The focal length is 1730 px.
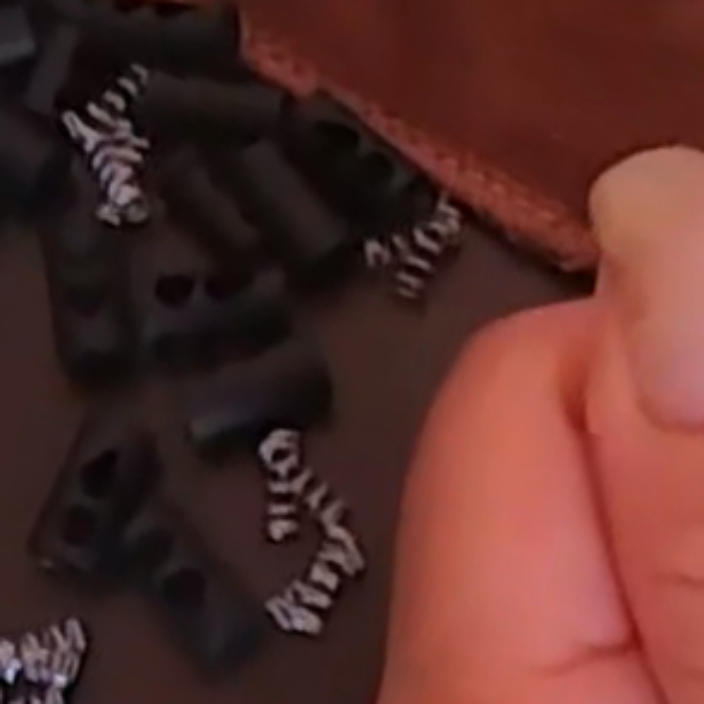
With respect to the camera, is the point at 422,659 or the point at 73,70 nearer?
the point at 422,659

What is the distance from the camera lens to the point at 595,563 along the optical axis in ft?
0.429

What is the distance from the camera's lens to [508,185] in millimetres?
223

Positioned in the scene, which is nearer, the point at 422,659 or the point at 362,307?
the point at 422,659

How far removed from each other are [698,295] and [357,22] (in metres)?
0.119

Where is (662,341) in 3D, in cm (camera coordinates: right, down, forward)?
(2.2, -0.1, 12.4)

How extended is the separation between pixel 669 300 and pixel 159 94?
0.380 ft

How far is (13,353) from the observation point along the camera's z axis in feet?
0.749

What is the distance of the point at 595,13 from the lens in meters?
0.232

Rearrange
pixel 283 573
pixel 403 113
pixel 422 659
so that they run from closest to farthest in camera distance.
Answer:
pixel 422 659, pixel 283 573, pixel 403 113

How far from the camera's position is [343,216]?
218 mm

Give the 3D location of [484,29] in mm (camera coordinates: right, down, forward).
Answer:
(18, -43, 232)

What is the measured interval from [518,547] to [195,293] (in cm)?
9.1

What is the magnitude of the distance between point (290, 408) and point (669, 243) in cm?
9.4

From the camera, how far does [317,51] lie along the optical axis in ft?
0.758

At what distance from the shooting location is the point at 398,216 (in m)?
0.219

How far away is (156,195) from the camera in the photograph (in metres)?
0.224

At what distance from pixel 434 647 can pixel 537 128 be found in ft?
0.356

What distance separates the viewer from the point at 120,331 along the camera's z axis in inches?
8.35

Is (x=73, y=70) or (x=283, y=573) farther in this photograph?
(x=73, y=70)

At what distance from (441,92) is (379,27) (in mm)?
13

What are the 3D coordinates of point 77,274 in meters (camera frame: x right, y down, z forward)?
(-0.034, -0.010, 0.215)

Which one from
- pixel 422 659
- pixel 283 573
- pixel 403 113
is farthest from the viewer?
pixel 403 113
